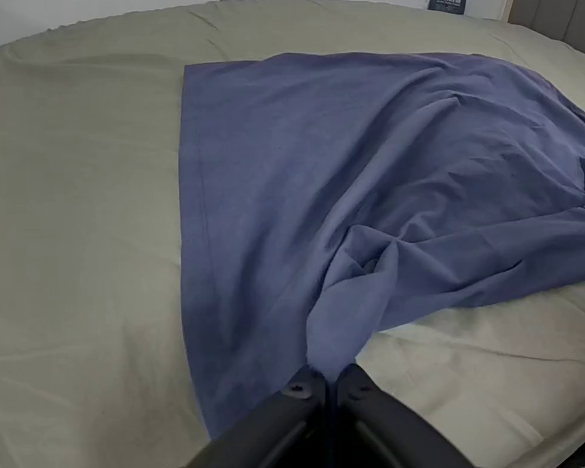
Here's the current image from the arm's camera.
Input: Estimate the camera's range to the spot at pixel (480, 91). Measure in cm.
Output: Approx. 39.4 centimeters
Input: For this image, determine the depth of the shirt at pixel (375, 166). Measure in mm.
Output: Approx. 267 millimeters
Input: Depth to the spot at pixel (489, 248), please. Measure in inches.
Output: Approx. 8.2 inches
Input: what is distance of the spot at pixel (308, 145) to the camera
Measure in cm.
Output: Approx. 29.7 centimeters
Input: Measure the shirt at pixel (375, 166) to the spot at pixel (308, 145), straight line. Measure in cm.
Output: Approx. 6.6 centimeters
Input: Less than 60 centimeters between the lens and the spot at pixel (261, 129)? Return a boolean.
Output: True
